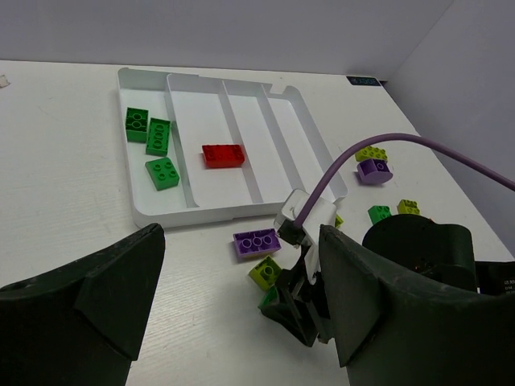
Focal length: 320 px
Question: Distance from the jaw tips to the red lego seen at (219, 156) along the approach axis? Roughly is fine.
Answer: 27 cm

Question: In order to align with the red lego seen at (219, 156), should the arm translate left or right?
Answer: left

